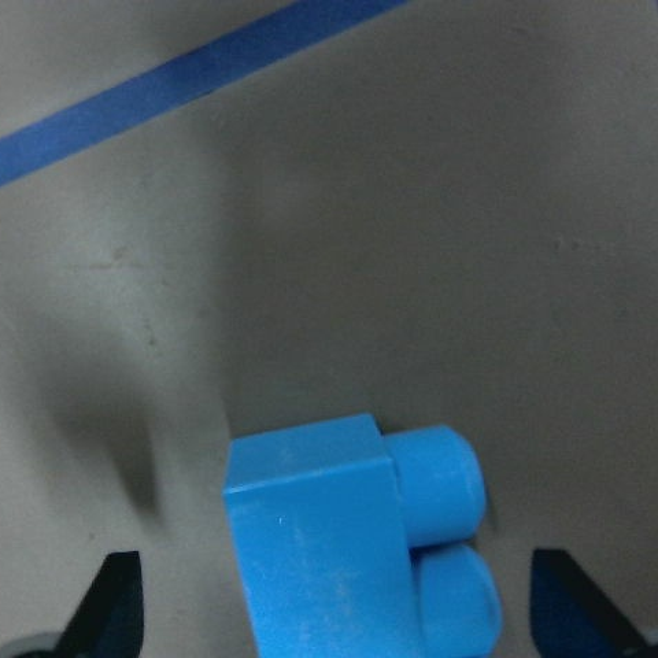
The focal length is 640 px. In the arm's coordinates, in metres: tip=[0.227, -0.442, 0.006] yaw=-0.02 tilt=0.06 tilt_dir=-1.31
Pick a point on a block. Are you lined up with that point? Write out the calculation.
Block: at (342, 533)
Where the gripper would land: (339, 559)
Offset right in the image ≈ 0.000 m
Offset up in the image ≈ 0.017 m
Image right, in the arm's axes = (cos(yaw), sin(yaw)) = (cos(-0.02), sin(-0.02)) = (1.000, -0.020)
Image up, in the arm's axes = (-sin(yaw), cos(yaw)) = (0.020, 1.000)
Move = offset right × image right + offset up × image up = 0.000 × (1.000, -0.020) + 0.017 × (0.020, 1.000) = (0.000, 0.017) m
Goal = tip + move = (0.227, -0.442) + (0.000, 0.017) = (0.227, -0.425) m
Distance to move = √(0.000² + 0.017²) = 0.017 m
Lined up (within 0.02 m)? 0.017 < 0.02, so yes
